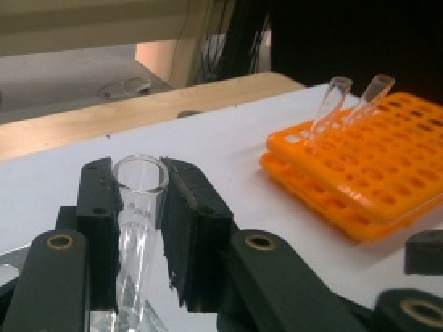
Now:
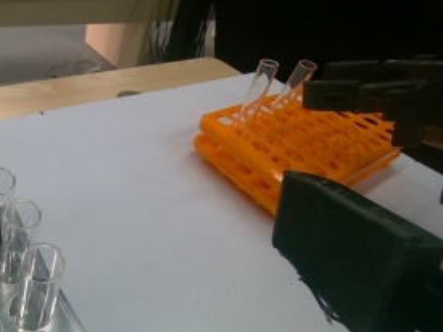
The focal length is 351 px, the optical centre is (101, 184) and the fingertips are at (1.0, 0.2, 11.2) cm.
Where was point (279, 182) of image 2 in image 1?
[356, 203]
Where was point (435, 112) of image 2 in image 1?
out of view
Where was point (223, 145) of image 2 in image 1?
[291, 164]
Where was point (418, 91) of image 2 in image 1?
out of view
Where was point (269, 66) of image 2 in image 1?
[342, 85]
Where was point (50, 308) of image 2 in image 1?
[139, 319]
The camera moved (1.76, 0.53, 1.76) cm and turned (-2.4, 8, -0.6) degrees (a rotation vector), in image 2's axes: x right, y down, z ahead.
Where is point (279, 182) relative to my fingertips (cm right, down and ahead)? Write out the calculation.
Match in image 1: (356, 203)
Lens distortion: small
Without the rotation = (356, 203) rotated by (2.4, -8, 0.6) degrees = (287, 189)
Disparity in x = 287 - 279 = 8 px, too small to triangulate
Depth ≈ 29.0 cm
Right of the camera = (x - centre x) * depth / focal length = (279 - 101) * 29.0 / 351 = 14.7 cm
Down from the camera = (y - centre y) * depth / focal length = (182 - 184) * 29.0 / 351 = -0.2 cm
From the fingertips = (right, down, depth) - fingertips = (14.7, -0.2, 29.0) - (1.0, 0.2, 11.2) = (13.7, -0.4, 17.8) cm
Is that point where the fingertips would close? no
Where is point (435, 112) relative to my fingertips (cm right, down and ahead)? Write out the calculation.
Match in image 1: out of view, so can't triangulate
Depth ≈ 24.6 cm
Right of the camera ≈ 23.7 cm
Down from the camera ≈ -5.1 cm
From the fingertips = (right, down, depth) - fingertips = (23.7, -5.1, 24.6) - (1.0, 0.2, 11.2) = (22.7, -5.3, 13.4) cm
Is that point where the fingertips would close? no
